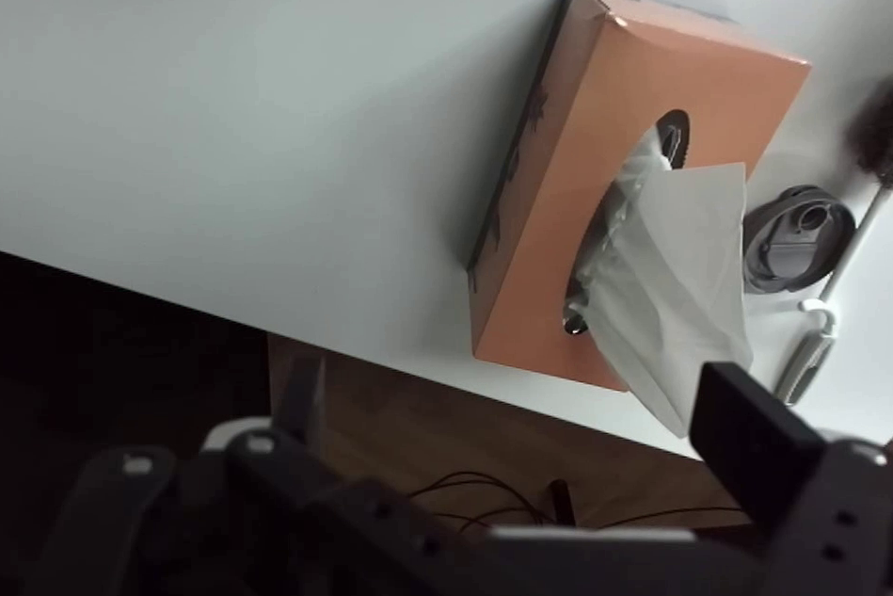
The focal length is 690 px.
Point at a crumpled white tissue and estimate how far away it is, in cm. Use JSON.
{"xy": [685, 264], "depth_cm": 36.6}
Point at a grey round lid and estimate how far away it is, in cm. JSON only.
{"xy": [797, 240], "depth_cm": 53.4}
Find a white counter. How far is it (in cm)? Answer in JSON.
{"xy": [153, 142], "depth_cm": 54.1}
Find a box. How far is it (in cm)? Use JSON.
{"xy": [728, 85], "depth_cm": 37.4}
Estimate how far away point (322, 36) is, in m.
0.490
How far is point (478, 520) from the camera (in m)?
1.943
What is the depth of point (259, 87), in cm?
51.3
